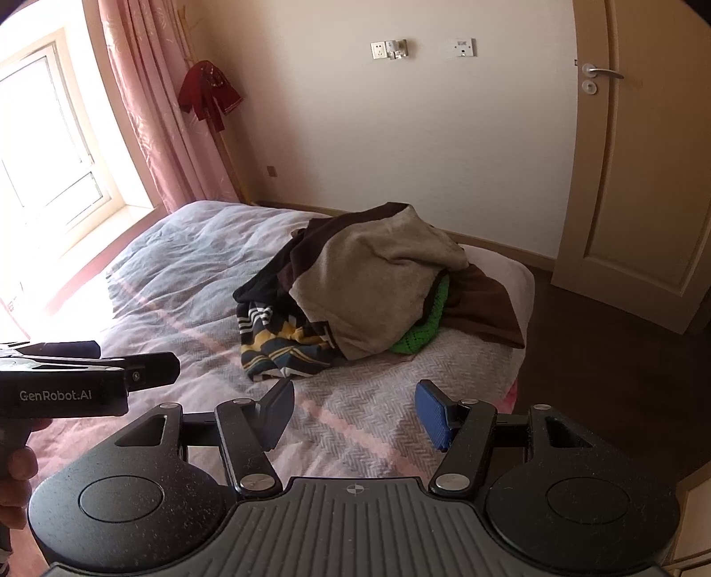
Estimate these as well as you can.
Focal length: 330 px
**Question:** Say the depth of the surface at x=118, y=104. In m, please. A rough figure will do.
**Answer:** 1.33 meters

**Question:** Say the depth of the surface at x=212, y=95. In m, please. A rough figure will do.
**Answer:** 1.55 meters

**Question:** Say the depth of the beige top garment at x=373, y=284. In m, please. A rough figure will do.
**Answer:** 0.63 meters

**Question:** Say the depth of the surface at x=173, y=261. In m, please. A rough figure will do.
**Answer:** 1.05 meters

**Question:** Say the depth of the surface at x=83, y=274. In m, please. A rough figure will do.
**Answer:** 1.48 meters

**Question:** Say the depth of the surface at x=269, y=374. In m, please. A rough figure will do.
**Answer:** 0.63 meters

